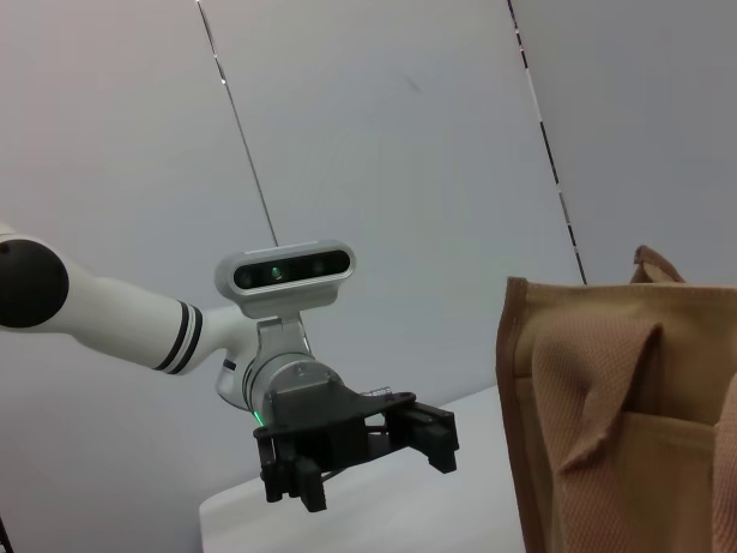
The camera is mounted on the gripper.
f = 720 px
How far away from the viewer does the point at 279,14 sit?
92.1 centimeters

How far does the camera sit from the point at 331,348?
95.1 centimeters

Now find how far the point at 331,348 is from the point at 163,47.
42.6 centimeters

distance camera the point at 614,20
85.2 centimeters

How far are the point at 484,166 and the point at 614,20 from each other?
24.4 centimeters

What depth does the camera see the point at 103,47 at?
86.9 centimeters

How far away does the point at 484,166 sit from the point where this was shot?
100.4 centimeters

Work out how far the point at 103,47 is from the point at 151,169.
15.1 centimeters

